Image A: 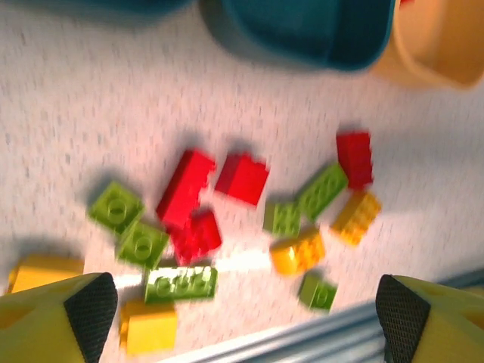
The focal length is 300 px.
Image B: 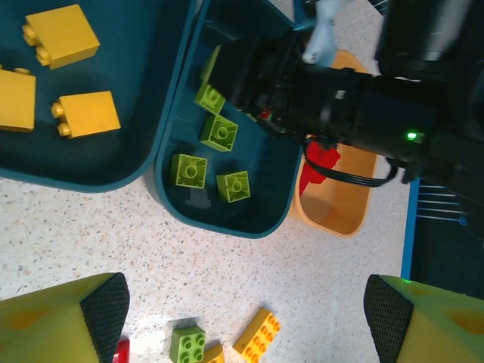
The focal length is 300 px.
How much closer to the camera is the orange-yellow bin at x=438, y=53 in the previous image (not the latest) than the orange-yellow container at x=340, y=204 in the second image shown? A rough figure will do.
10 cm.
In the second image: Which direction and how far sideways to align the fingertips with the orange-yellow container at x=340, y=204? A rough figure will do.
Right by 15 cm.
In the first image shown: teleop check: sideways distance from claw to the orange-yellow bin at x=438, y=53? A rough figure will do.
Right by 24 cm.
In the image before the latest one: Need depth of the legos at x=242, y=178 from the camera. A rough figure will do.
25 cm.
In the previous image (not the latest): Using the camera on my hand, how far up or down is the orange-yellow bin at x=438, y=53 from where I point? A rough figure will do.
Up by 5 cm.
